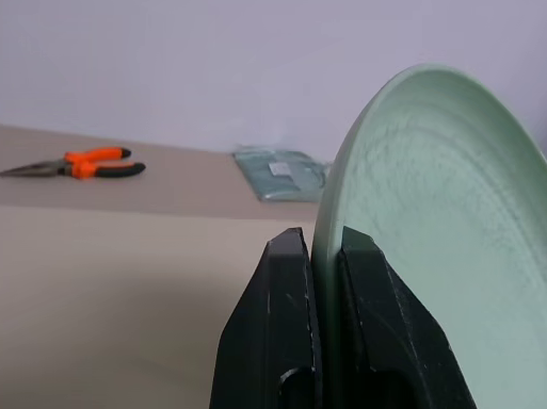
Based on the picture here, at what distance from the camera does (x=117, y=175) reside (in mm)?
500

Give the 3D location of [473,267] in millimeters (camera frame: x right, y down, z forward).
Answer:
(83, 26, 172)

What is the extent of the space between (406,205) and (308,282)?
0.09 meters

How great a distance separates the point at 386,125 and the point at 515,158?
9.4cm

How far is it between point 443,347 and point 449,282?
10.1cm

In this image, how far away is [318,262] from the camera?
8.1 cm

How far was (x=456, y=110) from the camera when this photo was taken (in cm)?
17.2

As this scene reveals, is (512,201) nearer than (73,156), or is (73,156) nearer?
(512,201)

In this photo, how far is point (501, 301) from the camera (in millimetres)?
180

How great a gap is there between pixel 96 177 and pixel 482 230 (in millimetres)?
427

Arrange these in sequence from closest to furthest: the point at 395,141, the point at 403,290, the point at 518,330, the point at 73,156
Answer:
the point at 403,290 < the point at 395,141 < the point at 518,330 < the point at 73,156

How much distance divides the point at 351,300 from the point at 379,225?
0.226 feet

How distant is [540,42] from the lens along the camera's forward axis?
0.81 m

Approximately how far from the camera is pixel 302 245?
0.273ft

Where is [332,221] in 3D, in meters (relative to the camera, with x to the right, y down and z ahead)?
(0.012, 0.003, 0.083)

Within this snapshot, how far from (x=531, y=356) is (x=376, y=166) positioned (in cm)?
12.1

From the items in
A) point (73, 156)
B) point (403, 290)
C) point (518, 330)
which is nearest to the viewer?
point (403, 290)

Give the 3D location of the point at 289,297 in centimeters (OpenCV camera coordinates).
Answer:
(0.3, 1.5, 6.9)

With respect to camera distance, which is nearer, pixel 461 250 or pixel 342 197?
pixel 342 197

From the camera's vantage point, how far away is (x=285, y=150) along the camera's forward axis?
686mm

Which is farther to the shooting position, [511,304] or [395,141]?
[511,304]

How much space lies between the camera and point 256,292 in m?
0.07

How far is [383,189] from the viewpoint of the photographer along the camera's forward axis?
0.14 m
